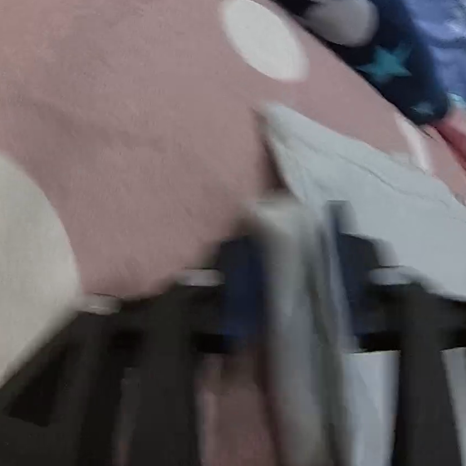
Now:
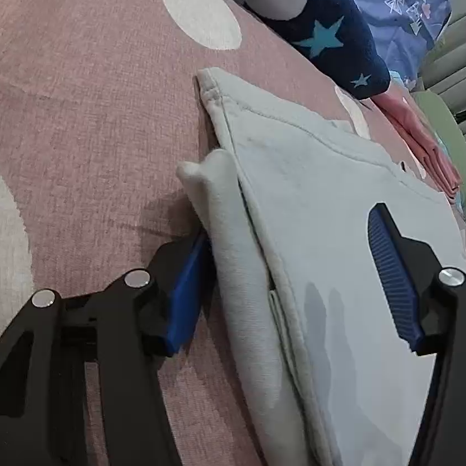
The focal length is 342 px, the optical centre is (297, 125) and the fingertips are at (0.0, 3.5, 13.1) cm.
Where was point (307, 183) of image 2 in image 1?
[365, 220]
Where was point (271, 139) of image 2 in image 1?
[333, 178]
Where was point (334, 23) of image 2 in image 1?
[397, 48]
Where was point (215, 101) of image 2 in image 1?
[282, 141]
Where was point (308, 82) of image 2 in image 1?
[371, 114]
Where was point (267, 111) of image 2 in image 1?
[331, 150]
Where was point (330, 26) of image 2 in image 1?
[392, 51]
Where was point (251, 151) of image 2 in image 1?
[313, 191]
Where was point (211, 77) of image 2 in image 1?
[279, 117]
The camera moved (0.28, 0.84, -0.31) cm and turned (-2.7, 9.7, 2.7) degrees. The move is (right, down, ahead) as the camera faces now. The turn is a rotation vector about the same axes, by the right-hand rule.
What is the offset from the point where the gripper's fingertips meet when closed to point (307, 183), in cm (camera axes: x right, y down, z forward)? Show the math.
Match in image 1: (365, 220)
Lens distortion: too large to triangulate
Depth ≈ 16.4 cm
Right of the camera = (x − centre x) × depth / focal length = (307 − 297) × 16.4 / 342 = 0.5 cm
Down from the camera = (y − centre y) × depth / focal length = (183 − 125) × 16.4 / 342 = 2.8 cm
Offset = (right, down, depth) − fingertips = (0.5, 2.8, 16.4) − (0.0, 3.5, 13.1) = (0.5, -0.7, 3.3) cm
Between the fingers? no
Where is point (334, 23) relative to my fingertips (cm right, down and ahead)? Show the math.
Match in image 1: (397, 48)
Lens distortion: small
Without the rotation = (397, 48) rotated by (2.7, -9.7, -2.7) degrees = (333, 31)
Parallax in y = 31 − 23 = 8 px, too small to triangulate
Depth ≈ 35.0 cm
Right of the camera ≈ 3.9 cm
Down from the camera ≈ -10.8 cm
Offset = (right, down, depth) − fingertips = (3.9, -10.8, 35.0) − (0.0, 3.5, 13.1) = (3.9, -14.3, 21.9) cm
Between the fingers? no
